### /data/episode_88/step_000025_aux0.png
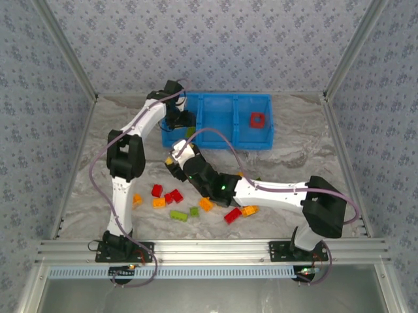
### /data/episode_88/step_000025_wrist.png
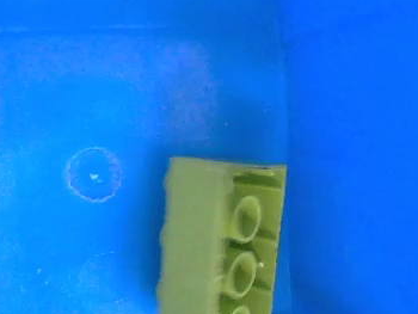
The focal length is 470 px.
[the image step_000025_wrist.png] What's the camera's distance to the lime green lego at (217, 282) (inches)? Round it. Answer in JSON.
{"estimate_in": 5}

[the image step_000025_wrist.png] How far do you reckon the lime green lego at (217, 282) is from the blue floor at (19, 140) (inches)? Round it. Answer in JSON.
{"estimate_in": 3}

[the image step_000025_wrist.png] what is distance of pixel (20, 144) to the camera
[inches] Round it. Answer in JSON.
{"estimate_in": 5}

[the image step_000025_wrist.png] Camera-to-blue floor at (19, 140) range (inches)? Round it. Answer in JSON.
{"estimate_in": 5}

